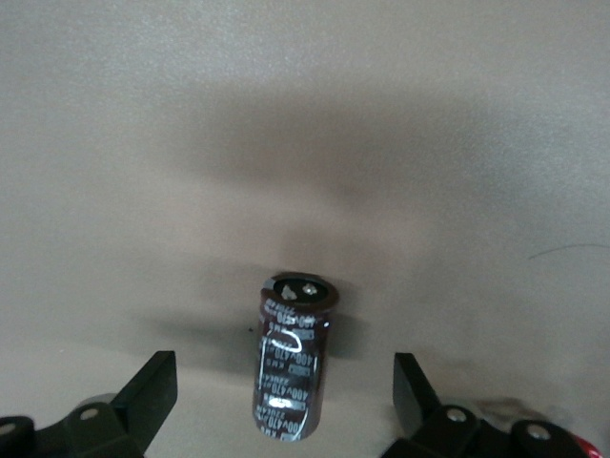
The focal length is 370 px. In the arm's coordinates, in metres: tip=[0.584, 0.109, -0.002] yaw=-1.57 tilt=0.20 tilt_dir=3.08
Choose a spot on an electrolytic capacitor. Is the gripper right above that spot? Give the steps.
Electrolytic capacitor: at (293, 356)
Where the gripper would land: (284, 372)
Gap right in the picture ≈ 0.005 m
Gap up in the picture ≈ 0.023 m
Picture right, in the arm's axes = (cos(yaw), sin(yaw)) = (cos(-1.57), sin(-1.57)) = (0.001, -1.000)
Picture up, in the arm's axes = (-sin(yaw), cos(yaw)) = (1.000, 0.001)
Move = gap right · picture right + gap up · picture up = 0.005 · (0.001, -1.000) + 0.023 · (1.000, 0.001) = (0.023, -0.005) m
Target = tip + move = (0.584, 0.109) + (0.023, -0.005) = (0.607, 0.104) m
Length of the move = √(0.023² + (-0.005)²) = 0.024 m
Lined up (within 0.02 m)? 0.024 ≥ 0.02, so no
